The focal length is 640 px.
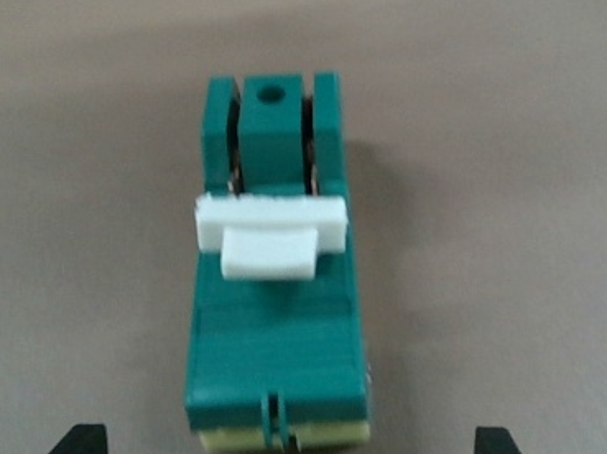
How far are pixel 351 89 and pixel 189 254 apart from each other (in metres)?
0.103

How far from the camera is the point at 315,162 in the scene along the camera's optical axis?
190mm

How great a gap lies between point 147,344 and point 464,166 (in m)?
0.127

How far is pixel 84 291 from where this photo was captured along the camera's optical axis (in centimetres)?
21.0

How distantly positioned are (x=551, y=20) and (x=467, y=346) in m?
0.182

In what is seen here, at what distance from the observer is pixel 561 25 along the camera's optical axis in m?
0.288

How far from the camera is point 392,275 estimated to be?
8.02 inches

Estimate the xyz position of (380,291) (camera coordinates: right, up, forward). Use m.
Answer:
(0.024, -0.020, 0.200)

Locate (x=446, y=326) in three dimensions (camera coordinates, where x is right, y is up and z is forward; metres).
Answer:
(0.043, -0.030, 0.190)

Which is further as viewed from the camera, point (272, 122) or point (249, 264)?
point (272, 122)

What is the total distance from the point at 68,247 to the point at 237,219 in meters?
0.092

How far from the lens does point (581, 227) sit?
0.690 ft

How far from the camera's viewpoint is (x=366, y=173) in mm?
235

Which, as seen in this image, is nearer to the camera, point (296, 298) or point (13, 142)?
point (296, 298)

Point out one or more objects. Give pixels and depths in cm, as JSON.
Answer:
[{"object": "switch", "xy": [275, 298], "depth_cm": 16.5}, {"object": "white lever", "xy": [268, 232], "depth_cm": 15.9}]

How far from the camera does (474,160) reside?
0.235 meters

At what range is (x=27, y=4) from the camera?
0.336 metres

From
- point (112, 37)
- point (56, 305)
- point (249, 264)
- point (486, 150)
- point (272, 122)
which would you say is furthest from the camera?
point (112, 37)
